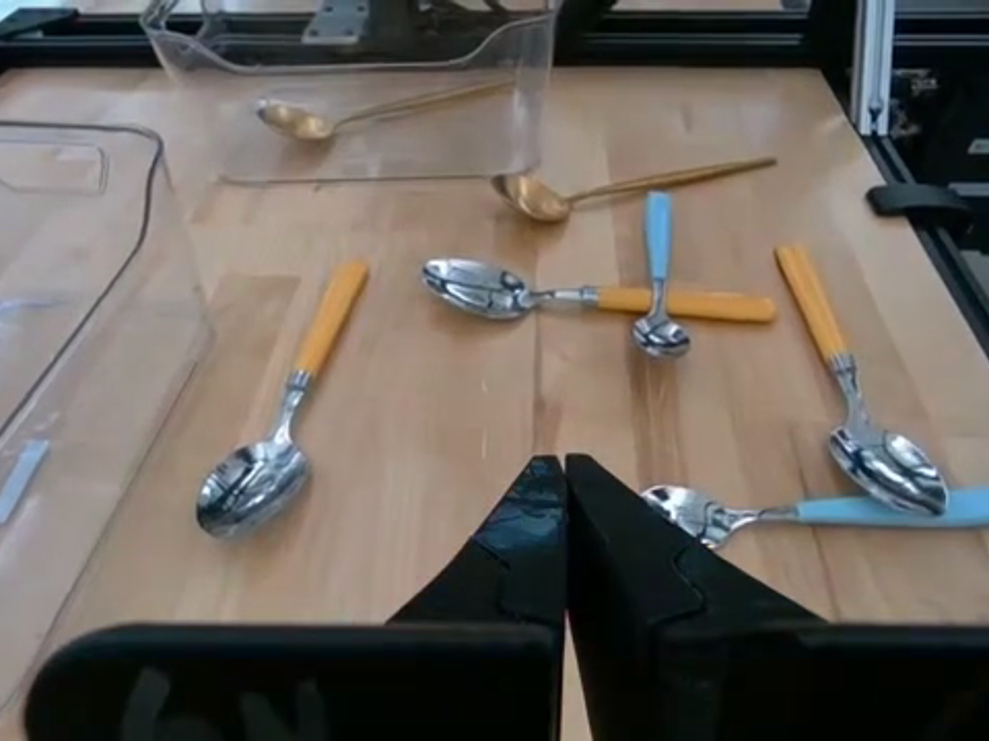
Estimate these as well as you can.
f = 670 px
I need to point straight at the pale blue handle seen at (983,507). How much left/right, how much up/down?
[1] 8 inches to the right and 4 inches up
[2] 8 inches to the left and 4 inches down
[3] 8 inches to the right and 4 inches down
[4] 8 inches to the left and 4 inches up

[3] 8 inches to the right and 4 inches down

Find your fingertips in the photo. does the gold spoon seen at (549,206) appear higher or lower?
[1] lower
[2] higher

[2] higher

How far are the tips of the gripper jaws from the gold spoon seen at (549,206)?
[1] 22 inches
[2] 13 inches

[2] 13 inches

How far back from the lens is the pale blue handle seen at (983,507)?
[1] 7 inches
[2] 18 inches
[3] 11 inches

[3] 11 inches

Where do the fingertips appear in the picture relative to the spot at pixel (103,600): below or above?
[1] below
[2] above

[2] above

